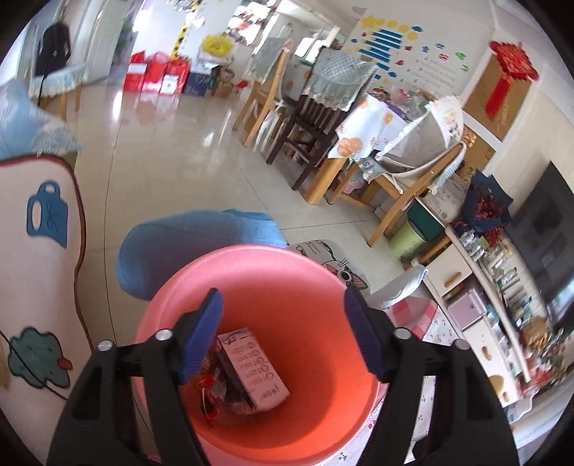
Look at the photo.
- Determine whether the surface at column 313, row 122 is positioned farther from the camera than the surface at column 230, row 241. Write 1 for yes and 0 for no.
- 1
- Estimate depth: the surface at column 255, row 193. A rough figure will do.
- 1243 mm
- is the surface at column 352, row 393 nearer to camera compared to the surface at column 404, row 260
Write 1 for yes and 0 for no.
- 1
